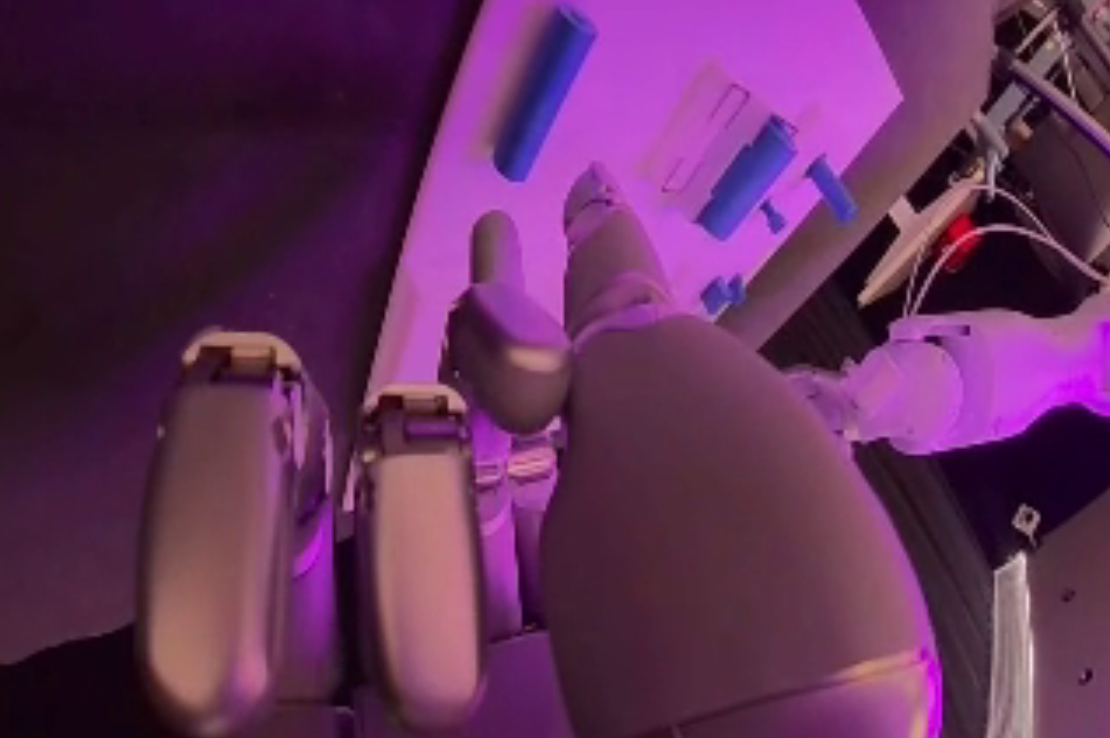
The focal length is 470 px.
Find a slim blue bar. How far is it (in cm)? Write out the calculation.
Location: (544, 89)
Edge pixels: (502, 172), (578, 15)
Apparent span = √((578 − 502)² + (172 − 15)²) = 174 px
Actual span ≈ 4.8 cm
Distance from the camera = focal length × actual span / apparent span = 470 × 4.8 / 174 = 13.0 cm
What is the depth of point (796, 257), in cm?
52.5
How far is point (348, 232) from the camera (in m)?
0.152
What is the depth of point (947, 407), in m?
0.359
